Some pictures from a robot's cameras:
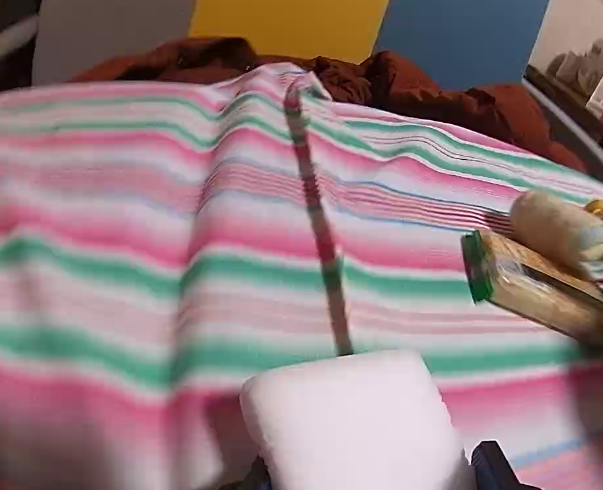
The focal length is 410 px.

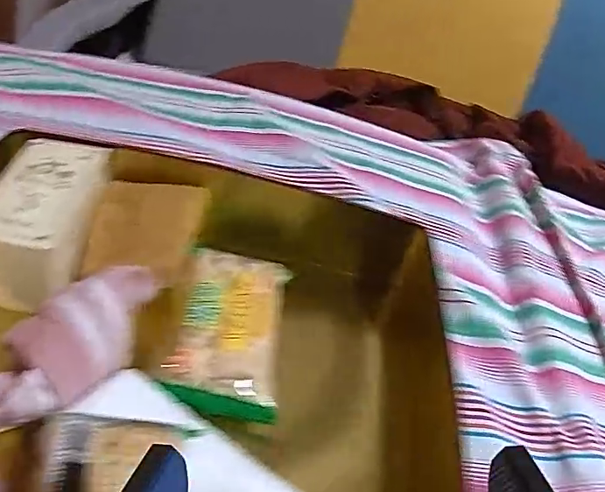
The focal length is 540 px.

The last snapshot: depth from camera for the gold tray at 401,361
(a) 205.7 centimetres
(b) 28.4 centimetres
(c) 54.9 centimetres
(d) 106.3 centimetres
(b)
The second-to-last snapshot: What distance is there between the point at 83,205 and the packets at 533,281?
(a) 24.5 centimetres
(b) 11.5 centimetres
(a)
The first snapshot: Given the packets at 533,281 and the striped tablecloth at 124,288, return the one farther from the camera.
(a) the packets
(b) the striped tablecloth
(a)
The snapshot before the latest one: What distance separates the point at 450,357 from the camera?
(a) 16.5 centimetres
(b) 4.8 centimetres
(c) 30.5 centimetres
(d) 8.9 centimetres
(a)
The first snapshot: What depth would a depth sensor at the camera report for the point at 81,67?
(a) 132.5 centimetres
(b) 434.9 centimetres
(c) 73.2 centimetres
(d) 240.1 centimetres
(c)
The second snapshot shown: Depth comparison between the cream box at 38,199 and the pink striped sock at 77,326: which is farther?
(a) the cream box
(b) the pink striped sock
(a)
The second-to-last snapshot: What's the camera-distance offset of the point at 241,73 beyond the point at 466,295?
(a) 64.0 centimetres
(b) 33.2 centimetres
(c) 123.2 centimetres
(b)
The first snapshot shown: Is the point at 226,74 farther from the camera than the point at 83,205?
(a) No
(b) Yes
(b)
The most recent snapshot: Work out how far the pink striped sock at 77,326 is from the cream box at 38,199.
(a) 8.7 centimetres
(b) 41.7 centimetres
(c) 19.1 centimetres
(a)
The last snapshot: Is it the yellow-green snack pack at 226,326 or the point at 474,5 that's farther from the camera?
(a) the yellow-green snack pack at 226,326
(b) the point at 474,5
(b)
